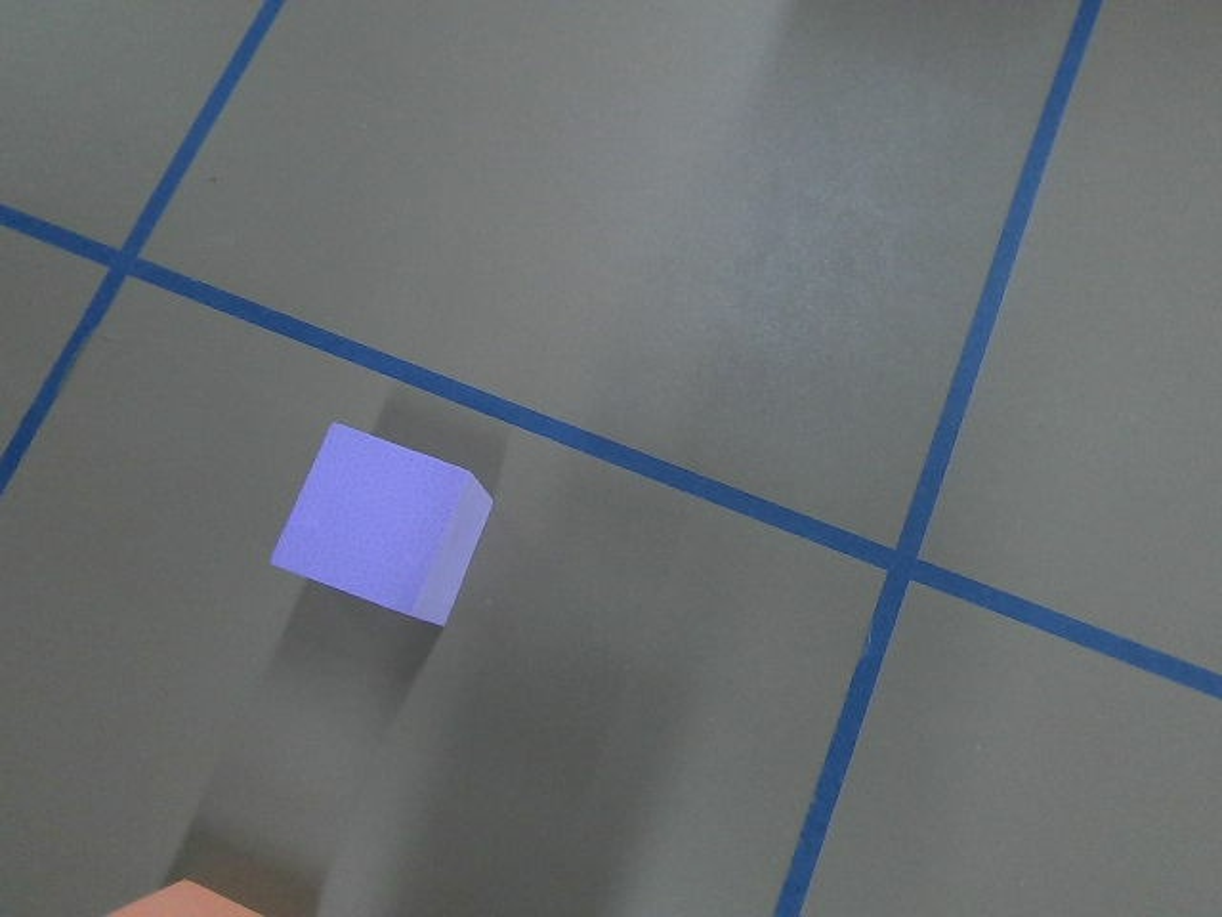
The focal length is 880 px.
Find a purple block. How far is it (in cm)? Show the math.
Pixel: (384, 526)
Opposite edges: (300, 491), (470, 555)
Size in the image = √((470 − 300)² + (555 − 491)²) = 182 px
True size ≈ 7.7 cm
Distance from the camera = focal length × true size ÷ size in the image = 880 × 7.7 ÷ 182 = 37.2 cm
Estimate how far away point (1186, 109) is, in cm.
45.1
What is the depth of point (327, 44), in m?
0.47
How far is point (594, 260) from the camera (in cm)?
43.8
